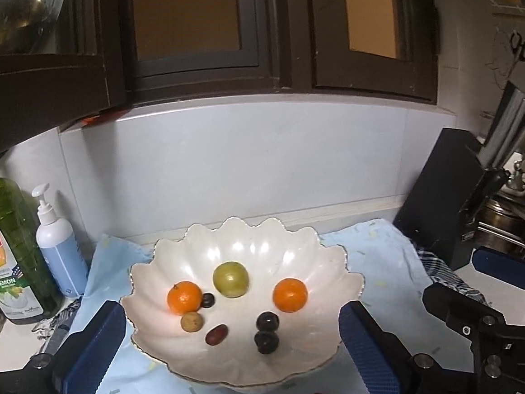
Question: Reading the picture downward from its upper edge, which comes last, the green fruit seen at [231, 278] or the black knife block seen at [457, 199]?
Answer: the green fruit

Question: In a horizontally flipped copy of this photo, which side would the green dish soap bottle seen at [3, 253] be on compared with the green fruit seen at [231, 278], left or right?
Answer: right

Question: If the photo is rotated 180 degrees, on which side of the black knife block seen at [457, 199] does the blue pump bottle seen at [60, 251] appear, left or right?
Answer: right

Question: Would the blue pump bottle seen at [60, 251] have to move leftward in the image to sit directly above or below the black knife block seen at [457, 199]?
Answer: no

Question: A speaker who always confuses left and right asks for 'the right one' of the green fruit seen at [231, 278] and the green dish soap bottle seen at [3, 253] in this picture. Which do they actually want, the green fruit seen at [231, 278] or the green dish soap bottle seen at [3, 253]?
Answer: the green dish soap bottle

